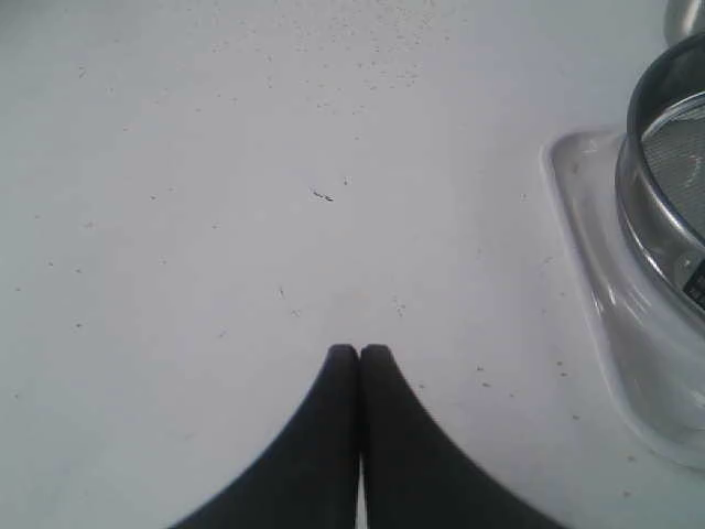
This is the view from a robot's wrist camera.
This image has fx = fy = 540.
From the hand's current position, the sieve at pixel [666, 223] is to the right.
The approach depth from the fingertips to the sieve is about 101 mm.
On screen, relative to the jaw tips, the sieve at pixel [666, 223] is higher.
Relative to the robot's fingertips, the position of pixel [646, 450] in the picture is lower.
